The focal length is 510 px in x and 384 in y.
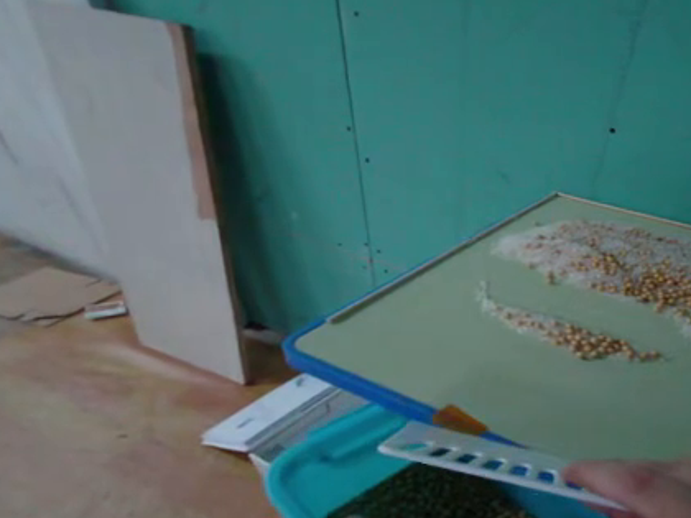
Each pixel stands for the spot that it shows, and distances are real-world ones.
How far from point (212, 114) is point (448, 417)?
0.927 m

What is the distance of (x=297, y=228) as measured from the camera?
1158mm

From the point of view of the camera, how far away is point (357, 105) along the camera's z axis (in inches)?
32.17

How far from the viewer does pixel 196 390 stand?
1396mm

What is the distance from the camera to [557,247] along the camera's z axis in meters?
0.478

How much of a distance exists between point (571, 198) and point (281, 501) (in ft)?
1.724

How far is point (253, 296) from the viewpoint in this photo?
153.0cm

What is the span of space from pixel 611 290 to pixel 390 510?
291 mm

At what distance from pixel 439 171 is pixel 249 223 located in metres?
0.602

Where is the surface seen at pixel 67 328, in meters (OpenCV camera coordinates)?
(-0.704, 0.266, 1.767)

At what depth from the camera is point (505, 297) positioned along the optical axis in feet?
1.415

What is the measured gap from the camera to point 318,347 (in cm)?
40.3

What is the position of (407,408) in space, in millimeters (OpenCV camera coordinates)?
(39, 129, 338)

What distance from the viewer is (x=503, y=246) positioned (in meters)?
0.511

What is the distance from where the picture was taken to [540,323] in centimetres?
38.2

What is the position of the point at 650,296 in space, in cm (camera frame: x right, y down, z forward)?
(26.4, 4.2, 40.2)
